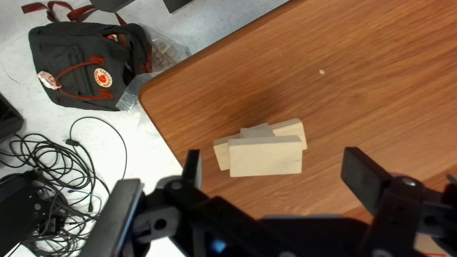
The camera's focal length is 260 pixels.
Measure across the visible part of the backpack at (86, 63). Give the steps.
Actual span: about 28.7 cm
Edges: (74, 107), (98, 23)
Apparent span = sqrt((98 - 74)^2 + (107 - 23)^2) = 87 px
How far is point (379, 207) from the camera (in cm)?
9.3
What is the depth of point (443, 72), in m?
0.272
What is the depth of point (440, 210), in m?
0.111
